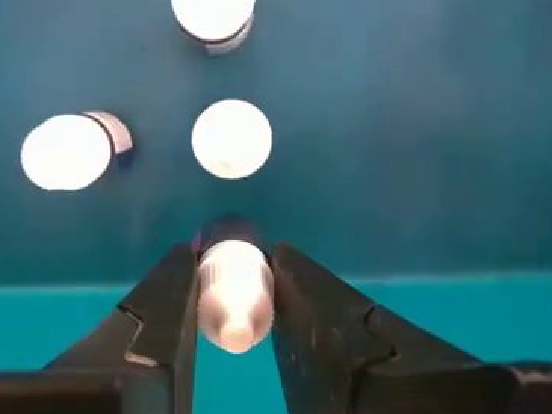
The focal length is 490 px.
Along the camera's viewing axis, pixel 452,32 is 15 cm out.
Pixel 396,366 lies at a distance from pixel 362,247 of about 9 cm.
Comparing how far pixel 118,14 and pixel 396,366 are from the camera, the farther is pixel 118,14.
